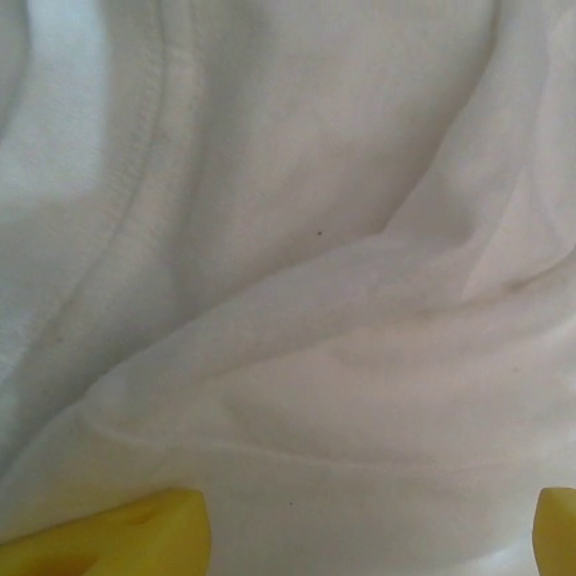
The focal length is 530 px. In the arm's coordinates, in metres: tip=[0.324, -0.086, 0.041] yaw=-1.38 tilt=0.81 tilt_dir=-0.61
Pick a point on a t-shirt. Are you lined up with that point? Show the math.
T-shirt: at (376, 308)
Going straight down, the gripper lands at: (308, 491)
Gap right in the picture ≈ 0.014 m
Gap up in the picture ≈ 0.039 m
Picture right, in the arm's axes = (cos(yaw), sin(yaw)) = (cos(-1.38), sin(-1.38)) = (0.190, -0.982)
Picture up, in the arm's axes = (-sin(yaw), cos(yaw)) = (0.982, 0.190)
Move = gap right · picture right + gap up · picture up = 0.014 · (0.190, -0.982) + 0.039 · (0.982, 0.190) = (0.041, -0.006) m
New position = tip + move = (0.324, -0.086) + (0.041, -0.006) = (0.365, -0.092) m
Length of the move = √(0.041² + (-0.006)²) = 0.041 m
Lined up (within 0.02 m)? 0.041 ≥ 0.02, so no
